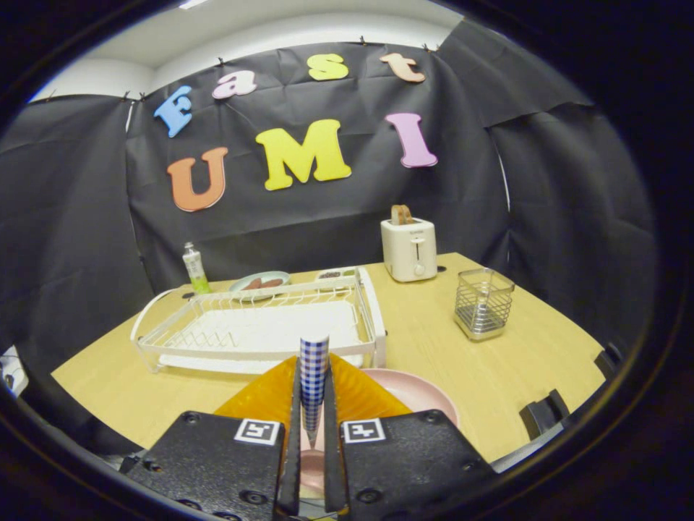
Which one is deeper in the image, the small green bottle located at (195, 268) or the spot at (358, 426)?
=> small green bottle located at (195, 268)
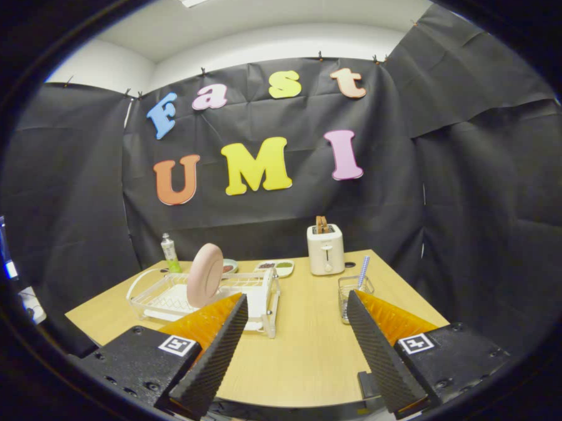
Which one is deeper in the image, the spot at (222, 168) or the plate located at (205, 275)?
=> spot at (222, 168)
